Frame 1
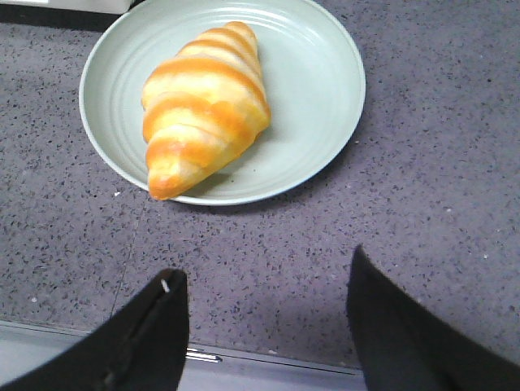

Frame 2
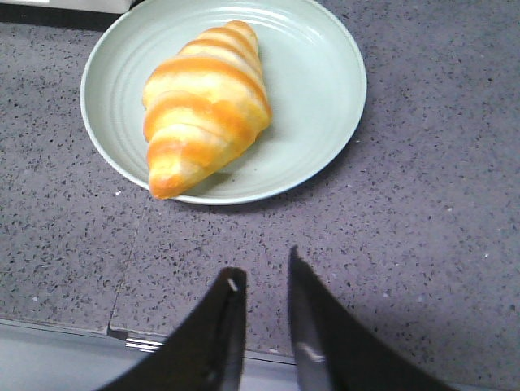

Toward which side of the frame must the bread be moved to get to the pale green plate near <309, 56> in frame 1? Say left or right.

Right

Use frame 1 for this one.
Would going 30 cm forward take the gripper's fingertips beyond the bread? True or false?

True

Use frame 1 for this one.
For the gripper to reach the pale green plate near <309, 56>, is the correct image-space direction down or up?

Up

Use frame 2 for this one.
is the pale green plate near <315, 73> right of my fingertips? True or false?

True

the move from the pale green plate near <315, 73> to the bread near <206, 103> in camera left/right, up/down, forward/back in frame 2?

Left: 7.4 cm, then down: 3.9 cm, then back: 7.6 cm

